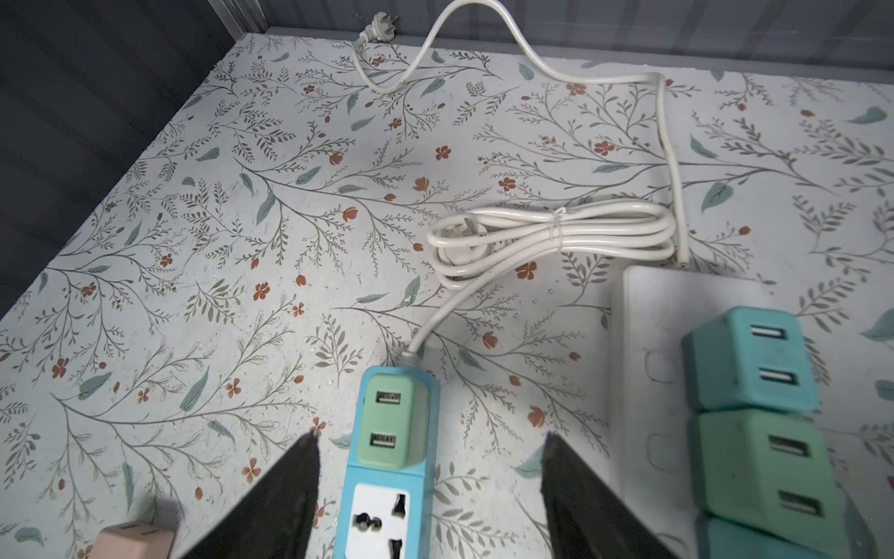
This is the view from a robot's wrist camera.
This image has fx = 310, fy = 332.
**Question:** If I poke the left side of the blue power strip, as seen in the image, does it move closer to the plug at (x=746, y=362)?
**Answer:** Yes

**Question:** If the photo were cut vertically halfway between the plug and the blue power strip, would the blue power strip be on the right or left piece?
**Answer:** Left

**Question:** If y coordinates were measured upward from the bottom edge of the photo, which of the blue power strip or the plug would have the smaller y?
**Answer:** The blue power strip

